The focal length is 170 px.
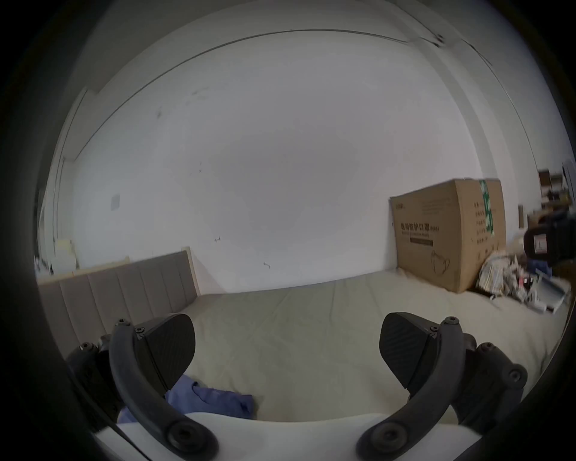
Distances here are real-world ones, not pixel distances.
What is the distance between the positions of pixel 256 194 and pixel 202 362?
0.99 m

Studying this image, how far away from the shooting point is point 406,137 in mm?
1004

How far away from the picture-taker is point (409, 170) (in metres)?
1.02

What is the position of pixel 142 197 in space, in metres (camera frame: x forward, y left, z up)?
(1.185, 1.360, 0.310)

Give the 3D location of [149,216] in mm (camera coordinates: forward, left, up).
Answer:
(1180, 1238, 130)

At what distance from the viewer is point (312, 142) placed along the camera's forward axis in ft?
3.53

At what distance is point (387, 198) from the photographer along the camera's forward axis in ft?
3.44

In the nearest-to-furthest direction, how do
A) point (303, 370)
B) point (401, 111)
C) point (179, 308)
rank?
point (303, 370), point (179, 308), point (401, 111)

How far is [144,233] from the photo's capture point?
1187mm

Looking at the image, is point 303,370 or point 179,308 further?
point 179,308

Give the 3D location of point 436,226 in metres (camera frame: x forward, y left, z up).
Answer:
(0.606, -0.707, 0.024)

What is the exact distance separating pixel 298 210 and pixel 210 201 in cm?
63.7

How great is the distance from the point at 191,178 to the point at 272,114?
795 millimetres

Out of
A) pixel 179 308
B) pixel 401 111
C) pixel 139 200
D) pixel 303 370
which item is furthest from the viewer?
pixel 139 200

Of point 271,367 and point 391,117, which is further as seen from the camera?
point 391,117

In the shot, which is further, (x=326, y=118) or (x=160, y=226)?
(x=160, y=226)

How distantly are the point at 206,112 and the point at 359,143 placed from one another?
128.6cm

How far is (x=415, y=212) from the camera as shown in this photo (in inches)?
30.54

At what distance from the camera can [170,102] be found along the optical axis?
45.30 inches

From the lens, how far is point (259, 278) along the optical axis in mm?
1131

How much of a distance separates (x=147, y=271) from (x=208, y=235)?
526 mm

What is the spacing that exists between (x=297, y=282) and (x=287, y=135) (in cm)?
103.3

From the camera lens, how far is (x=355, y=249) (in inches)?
42.53
